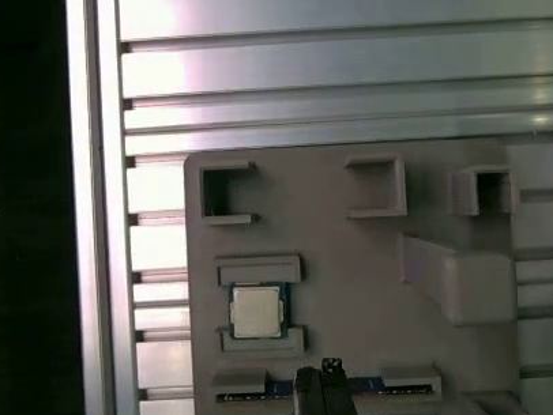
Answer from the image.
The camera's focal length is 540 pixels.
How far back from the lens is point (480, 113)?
The depth is 364 millimetres.
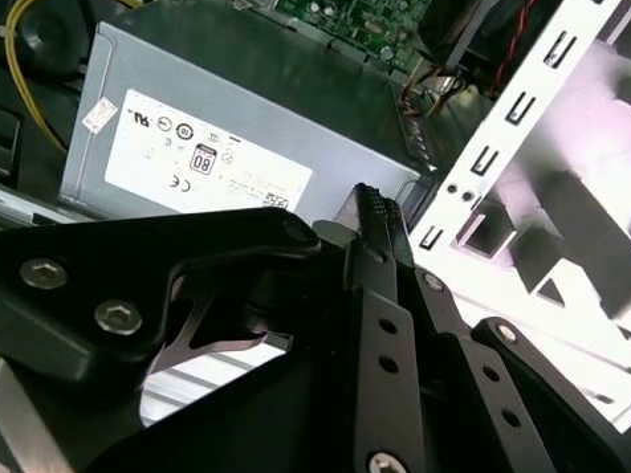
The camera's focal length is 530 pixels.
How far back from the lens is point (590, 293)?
The depth is 422 millimetres.
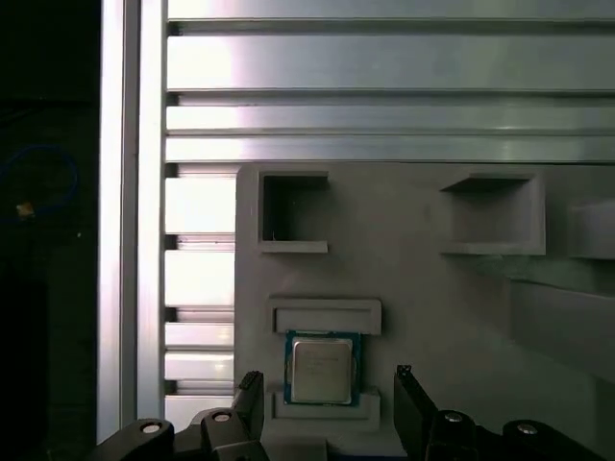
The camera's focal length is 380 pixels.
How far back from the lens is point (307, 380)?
The depth is 187 millimetres.
